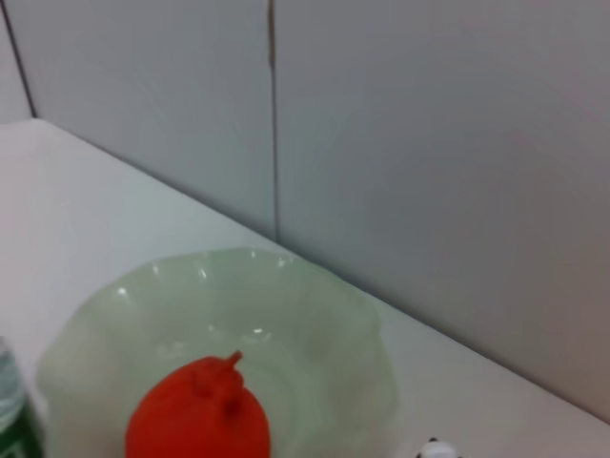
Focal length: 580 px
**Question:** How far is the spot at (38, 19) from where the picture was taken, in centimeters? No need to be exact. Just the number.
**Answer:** 63

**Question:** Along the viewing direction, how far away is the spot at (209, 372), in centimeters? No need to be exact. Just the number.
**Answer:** 32

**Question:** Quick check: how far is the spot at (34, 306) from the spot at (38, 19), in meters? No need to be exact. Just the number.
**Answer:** 0.34

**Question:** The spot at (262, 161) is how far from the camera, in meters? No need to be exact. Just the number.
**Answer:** 0.52

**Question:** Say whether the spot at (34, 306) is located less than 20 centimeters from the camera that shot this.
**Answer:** Nope

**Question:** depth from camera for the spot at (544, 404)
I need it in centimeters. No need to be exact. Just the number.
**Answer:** 40

